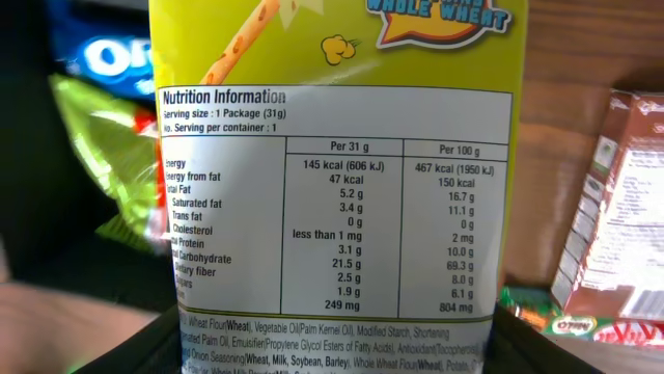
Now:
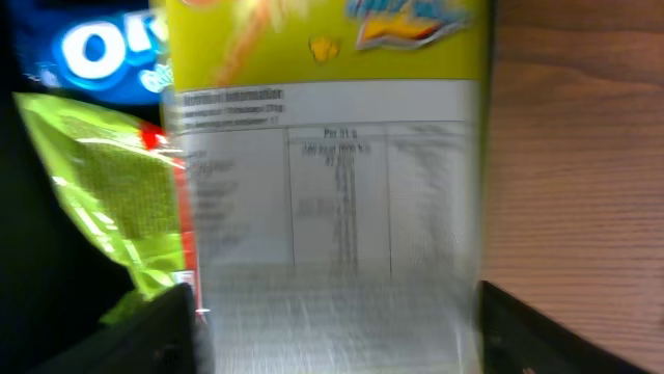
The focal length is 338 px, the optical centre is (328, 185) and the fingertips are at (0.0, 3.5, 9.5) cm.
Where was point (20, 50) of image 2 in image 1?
[55, 43]
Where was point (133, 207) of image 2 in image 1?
[126, 162]
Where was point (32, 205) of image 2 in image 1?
[55, 149]
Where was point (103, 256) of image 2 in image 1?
[100, 191]
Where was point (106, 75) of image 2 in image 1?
[115, 74]
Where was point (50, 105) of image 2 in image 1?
[73, 87]
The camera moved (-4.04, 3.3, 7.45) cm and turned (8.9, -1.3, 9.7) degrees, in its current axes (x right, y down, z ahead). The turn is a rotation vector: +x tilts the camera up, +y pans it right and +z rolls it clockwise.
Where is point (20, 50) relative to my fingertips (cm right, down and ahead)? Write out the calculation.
Same point in image 1: (55, 43)
Lens distortion: small
Without the rotation = (55, 43) rotated by (-8.9, 1.3, -9.7) degrees = (63, 147)
Shift in y = 147 - 50 = 97 px
Pixels from centre = 147 - 185 = -38 px
Depth = (focal length · move down - pixels from centre · move ahead) / shift = (338 · 3.3 - (-38) · 7.45) / 97 = (1115.4 - (-283.1)) / 97 = 1398.5 / 97 = 14.4 cm
Right of the camera ≈ -13.3 cm
Down from the camera ≈ -5.8 cm
From the fingertips = (right, down, depth) - fingertips = (-13.3, -5.8, 14.4) - (0.0, 3.5, 9.5) = (-13.3, -9.3, 4.9) cm
Is that point where the fingertips would close? no
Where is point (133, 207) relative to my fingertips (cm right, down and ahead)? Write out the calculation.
Same point in image 1: (126, 162)
Lens distortion: small
Without the rotation = (126, 162) rotated by (-8.9, 1.3, -9.7) degrees = (138, 248)
Shift in y = 248 - 207 = 41 px
Pixels from centre = 248 - 185 = 63 px
Depth = (focal length · move down - pixels from centre · move ahead) / shift = (338 · 3.3 - 63 · 7.45) / 41 = (1115.4 - 469.35) / 41 = 646.05 / 41 = 15.8 cm
Right of the camera = (x - centre x) · depth / focal length = (133 - 328) · 15.8 / 338 = -9.1 cm
Down from the camera = (y - centre y) · depth / focal length = (207 - 185) · 15.8 / 338 = 1.0 cm
From the fingertips = (right, down, depth) - fingertips = (-9.1, 1.0, 15.8) - (0.0, 3.5, 9.5) = (-9.1, -2.5, 6.3) cm
Is that point where the fingertips would close? no
